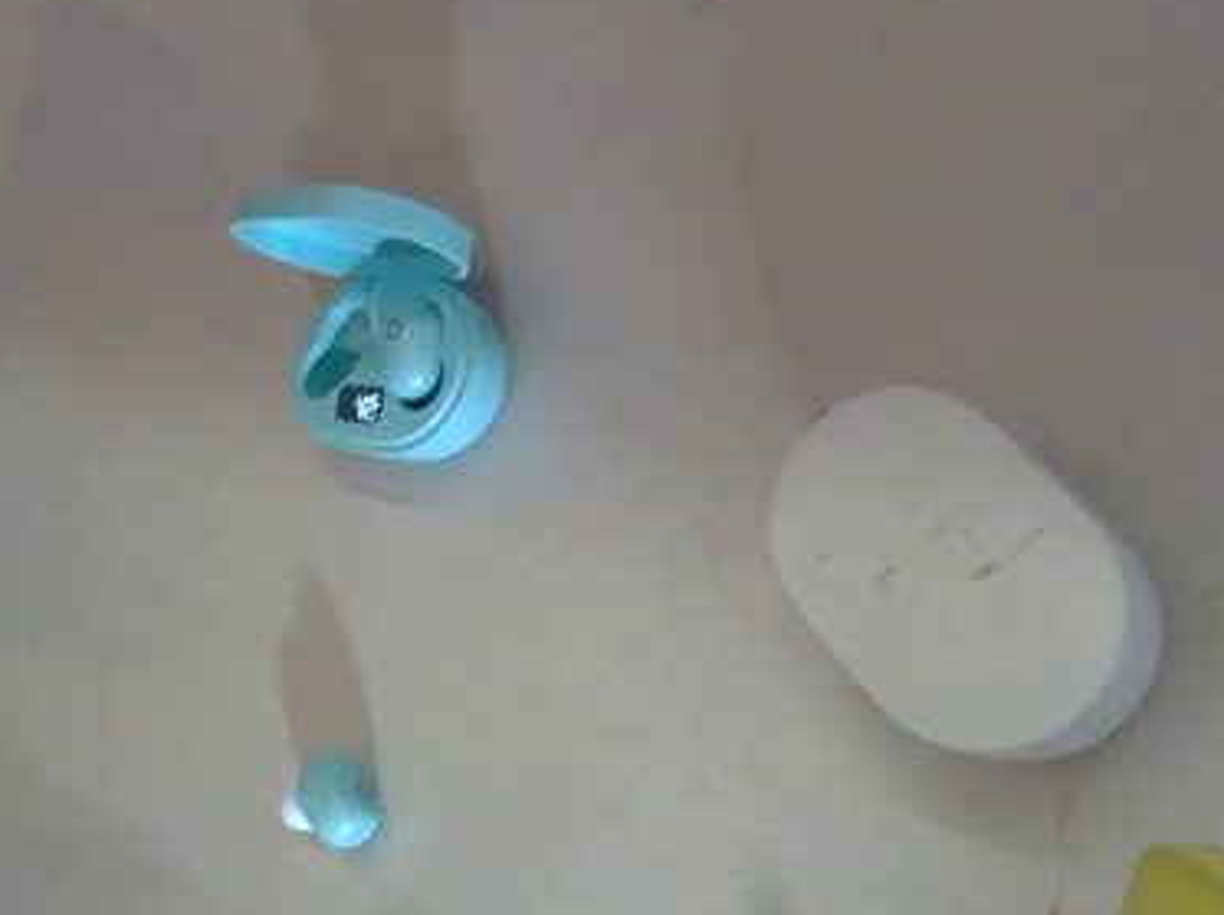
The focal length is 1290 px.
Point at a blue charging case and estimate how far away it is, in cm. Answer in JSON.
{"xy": [310, 227], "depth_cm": 27.6}
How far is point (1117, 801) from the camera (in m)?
0.182
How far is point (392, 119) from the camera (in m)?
0.337
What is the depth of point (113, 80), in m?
0.454
